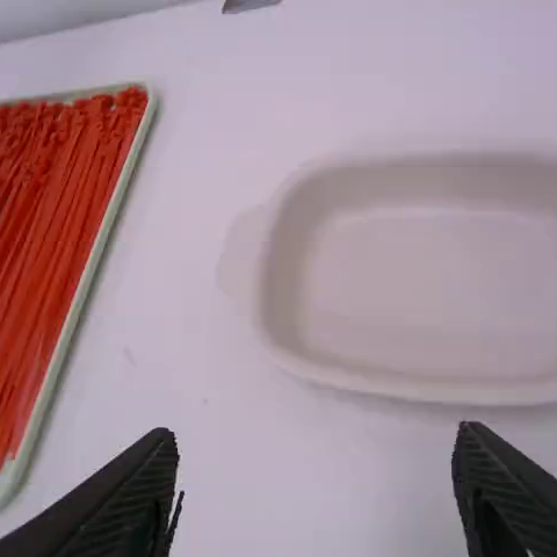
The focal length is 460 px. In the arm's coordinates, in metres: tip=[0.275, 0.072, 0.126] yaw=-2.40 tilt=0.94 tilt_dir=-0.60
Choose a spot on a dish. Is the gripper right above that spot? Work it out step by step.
Dish: at (440, 280)
Where the gripper would land: (412, 480)
Offset right in the picture: about 0.028 m
Offset up in the picture: about 0.110 m
Picture right, in the arm's axes = (cos(yaw), sin(yaw)) = (cos(-2.40), sin(-2.40)) = (-0.737, -0.675)
Picture up, in the arm's axes = (-sin(yaw), cos(yaw)) = (0.675, -0.737)
Move = offset right * picture right + offset up * picture up = 0.028 * (-0.737, -0.675) + 0.110 * (0.675, -0.737) = (0.054, -0.100) m
Goal = tip + move = (0.275, 0.072) + (0.054, -0.100) = (0.329, -0.028) m
Length of the move = sqrt(0.054^2 + (-0.100)^2) = 0.114 m
Lined up (within 0.02 m)? 0.114 >= 0.02, so no
